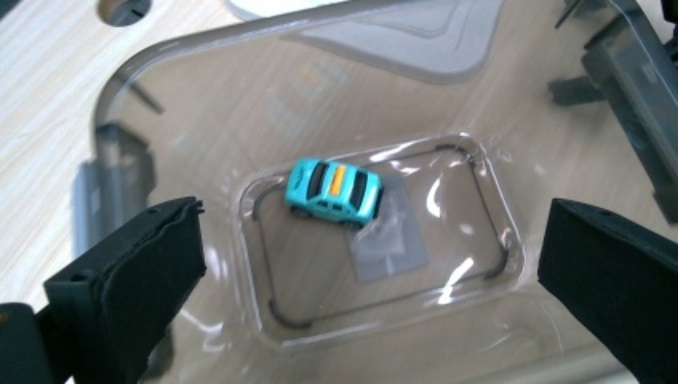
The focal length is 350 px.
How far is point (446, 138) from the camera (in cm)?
27.7
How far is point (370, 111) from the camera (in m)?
0.283
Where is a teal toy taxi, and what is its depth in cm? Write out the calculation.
Pixel: (335, 189)
Edges: (288, 182), (379, 203)
Size in pixels = sqrt((379 - 288)^2 + (203 - 182)^2) = 93 px
True size: about 6.6 cm
Depth = focal length * true size / size in pixels = 350 * 6.6 / 93 = 24.8 cm
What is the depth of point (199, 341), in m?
0.234
